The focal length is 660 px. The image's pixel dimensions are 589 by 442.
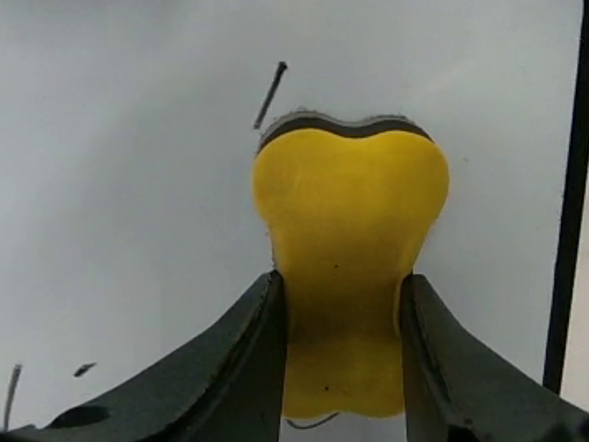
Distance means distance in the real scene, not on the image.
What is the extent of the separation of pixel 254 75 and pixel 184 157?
2.4 centimetres

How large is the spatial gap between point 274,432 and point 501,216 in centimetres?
8.6

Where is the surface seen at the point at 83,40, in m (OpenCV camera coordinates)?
(-0.042, -0.037, 0.138)

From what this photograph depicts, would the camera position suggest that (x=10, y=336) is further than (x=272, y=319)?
Yes

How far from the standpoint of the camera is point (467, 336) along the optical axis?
0.103 m

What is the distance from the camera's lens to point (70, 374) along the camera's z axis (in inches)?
6.60

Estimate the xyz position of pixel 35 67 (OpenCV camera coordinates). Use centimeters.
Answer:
(-5.2, -3.1, 13.9)

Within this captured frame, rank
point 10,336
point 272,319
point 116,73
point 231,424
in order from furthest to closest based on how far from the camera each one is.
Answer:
1. point 10,336
2. point 116,73
3. point 272,319
4. point 231,424

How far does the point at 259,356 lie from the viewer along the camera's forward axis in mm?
104

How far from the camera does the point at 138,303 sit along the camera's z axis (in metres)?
0.162

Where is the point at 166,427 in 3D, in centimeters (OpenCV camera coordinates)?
(-1.3, 2.1, 7.0)

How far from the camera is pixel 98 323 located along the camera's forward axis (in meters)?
0.163

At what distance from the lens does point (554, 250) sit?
0.173m

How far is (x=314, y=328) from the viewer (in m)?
0.147

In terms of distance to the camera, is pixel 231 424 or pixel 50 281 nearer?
pixel 231 424

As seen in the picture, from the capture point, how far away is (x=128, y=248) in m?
0.157

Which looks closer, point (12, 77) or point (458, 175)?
point (12, 77)

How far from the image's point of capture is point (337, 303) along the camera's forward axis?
0.471 feet

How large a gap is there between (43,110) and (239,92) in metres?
0.041

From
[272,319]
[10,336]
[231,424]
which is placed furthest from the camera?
[10,336]

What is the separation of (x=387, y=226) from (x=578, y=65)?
66mm

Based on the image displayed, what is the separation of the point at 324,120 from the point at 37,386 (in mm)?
96

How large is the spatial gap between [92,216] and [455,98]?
8.8cm
